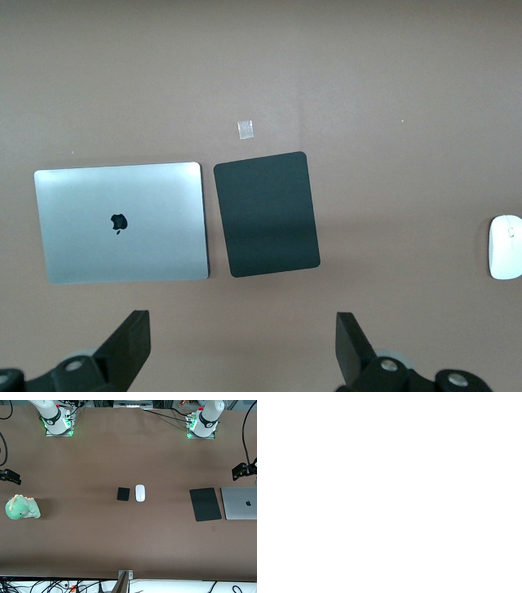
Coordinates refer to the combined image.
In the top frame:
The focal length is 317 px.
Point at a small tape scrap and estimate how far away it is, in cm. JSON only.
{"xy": [245, 129], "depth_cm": 54.5}
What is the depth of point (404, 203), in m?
0.55
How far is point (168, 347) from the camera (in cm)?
60.2
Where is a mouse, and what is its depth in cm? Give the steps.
Pixel: (505, 247)
Edge pixels: (504, 215), (504, 279)
Apparent span = 279 - 215 = 64 px
Actual span ≈ 11.5 cm
Distance = focal length * actual span / apparent span = 317 * 11.5 / 64 = 57.0 cm
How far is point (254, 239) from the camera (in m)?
0.57
